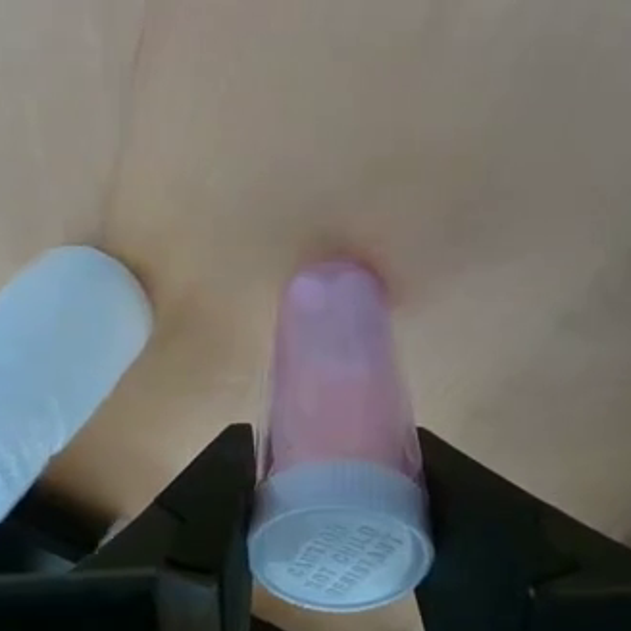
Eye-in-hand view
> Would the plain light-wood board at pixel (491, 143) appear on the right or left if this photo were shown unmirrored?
right
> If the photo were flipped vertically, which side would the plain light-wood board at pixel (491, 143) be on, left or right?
right
